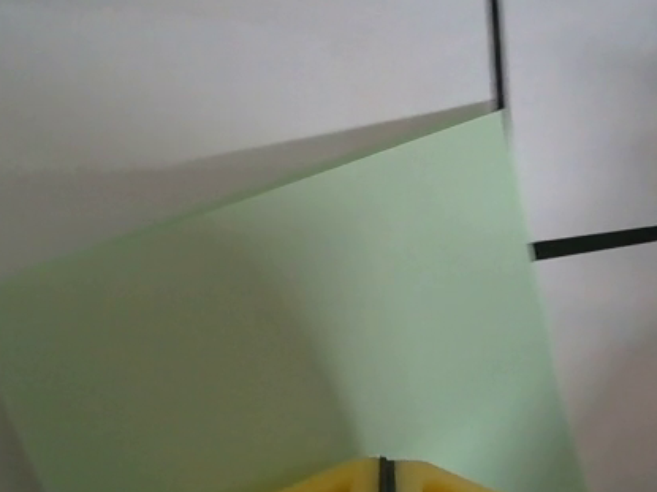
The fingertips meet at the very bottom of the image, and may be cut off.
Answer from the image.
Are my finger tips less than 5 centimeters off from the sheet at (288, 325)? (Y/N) Y
